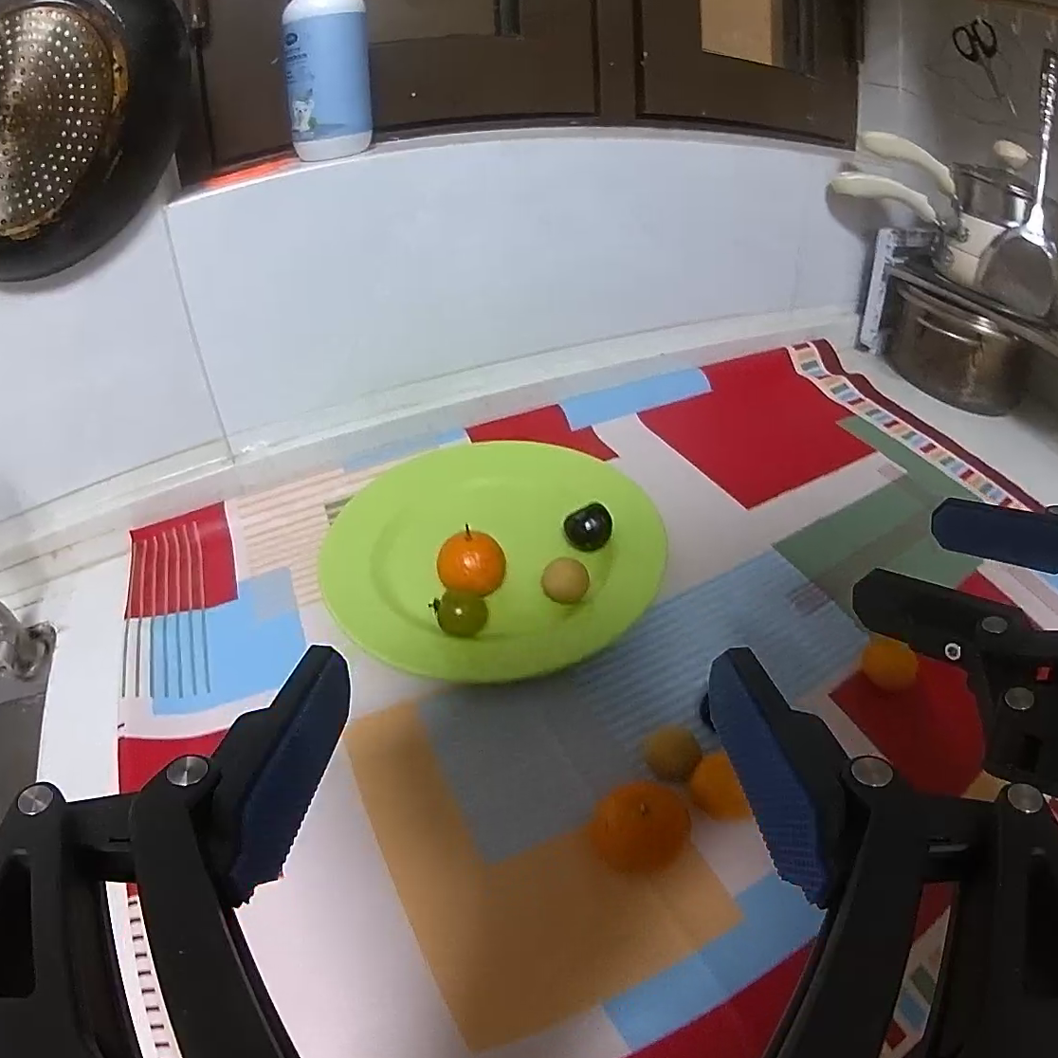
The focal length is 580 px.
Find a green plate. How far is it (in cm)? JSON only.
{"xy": [384, 607], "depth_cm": 33.0}
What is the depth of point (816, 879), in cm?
5.8
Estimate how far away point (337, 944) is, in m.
0.185
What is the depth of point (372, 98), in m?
0.335
